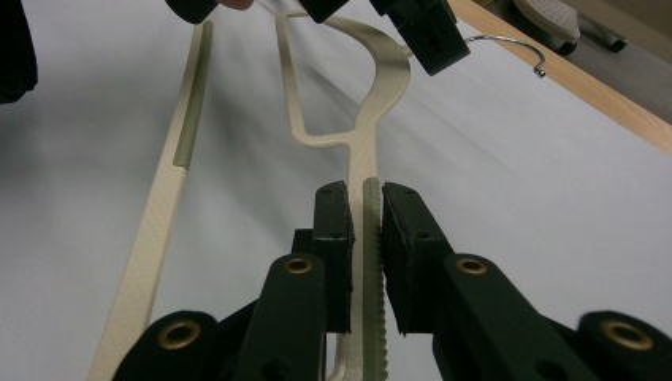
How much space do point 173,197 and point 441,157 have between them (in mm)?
196

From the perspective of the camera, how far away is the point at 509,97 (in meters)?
0.304

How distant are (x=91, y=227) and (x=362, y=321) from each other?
15.9cm

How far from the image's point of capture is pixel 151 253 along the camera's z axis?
9.5 centimetres

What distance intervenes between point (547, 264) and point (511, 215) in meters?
0.038

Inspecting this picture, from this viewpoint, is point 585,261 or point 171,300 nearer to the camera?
point 171,300

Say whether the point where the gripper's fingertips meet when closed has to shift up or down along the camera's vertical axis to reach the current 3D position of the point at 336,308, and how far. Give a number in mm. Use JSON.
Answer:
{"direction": "down", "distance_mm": 18}

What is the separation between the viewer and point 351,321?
0.086 m

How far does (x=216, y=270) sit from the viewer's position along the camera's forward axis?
0.577 feet

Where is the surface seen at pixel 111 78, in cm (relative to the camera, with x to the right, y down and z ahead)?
(-14.9, -7.5, 22.8)

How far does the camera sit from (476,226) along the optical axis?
22.4 cm

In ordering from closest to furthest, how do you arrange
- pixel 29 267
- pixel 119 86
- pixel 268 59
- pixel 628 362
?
pixel 628 362
pixel 29 267
pixel 119 86
pixel 268 59

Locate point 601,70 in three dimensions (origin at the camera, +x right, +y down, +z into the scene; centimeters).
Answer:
(123.1, -55.6, 157.3)

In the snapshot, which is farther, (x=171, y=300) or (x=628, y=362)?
(x=171, y=300)

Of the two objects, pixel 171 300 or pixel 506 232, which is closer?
pixel 171 300

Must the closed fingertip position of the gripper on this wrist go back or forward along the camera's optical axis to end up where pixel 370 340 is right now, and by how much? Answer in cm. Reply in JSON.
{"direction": "back", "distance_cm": 2.8}

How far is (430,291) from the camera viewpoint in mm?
72

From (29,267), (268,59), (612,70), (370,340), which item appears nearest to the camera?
(370,340)

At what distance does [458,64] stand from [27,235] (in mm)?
334

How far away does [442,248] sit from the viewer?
2.76 inches

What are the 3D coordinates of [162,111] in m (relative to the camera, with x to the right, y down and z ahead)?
(-0.112, -0.051, 0.222)

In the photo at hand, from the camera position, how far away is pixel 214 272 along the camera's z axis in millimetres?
175

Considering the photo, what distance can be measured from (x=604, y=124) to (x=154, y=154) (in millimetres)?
371

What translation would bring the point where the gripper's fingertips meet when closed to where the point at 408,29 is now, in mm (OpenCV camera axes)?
(27, -87, 54)

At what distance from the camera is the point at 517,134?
281 millimetres

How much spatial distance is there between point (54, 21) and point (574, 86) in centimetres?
48.0

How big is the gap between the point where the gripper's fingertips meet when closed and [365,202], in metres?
0.013
